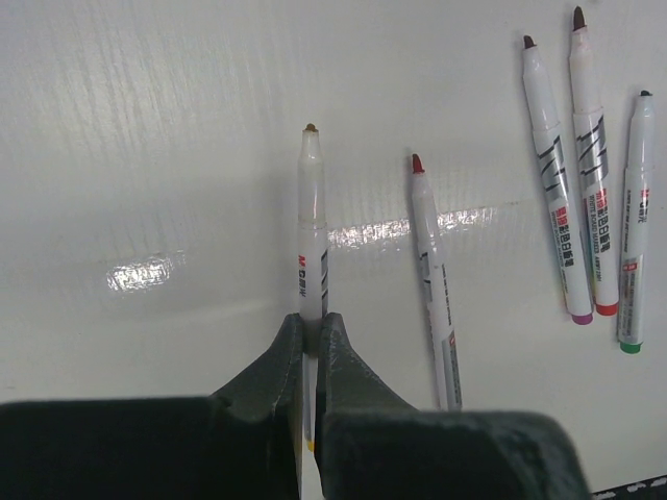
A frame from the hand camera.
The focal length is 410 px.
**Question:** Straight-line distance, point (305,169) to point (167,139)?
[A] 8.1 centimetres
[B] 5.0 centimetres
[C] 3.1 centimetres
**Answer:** [B] 5.0 centimetres

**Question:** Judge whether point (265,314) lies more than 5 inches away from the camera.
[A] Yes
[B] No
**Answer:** [A] Yes

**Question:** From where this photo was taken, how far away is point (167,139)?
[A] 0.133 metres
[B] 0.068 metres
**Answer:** [A] 0.133 metres

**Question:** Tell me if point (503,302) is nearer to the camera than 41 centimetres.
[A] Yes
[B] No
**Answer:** [A] Yes

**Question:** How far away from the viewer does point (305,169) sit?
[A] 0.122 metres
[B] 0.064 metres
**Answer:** [A] 0.122 metres

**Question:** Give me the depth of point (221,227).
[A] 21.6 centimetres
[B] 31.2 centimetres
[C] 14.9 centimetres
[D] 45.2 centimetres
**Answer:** [C] 14.9 centimetres

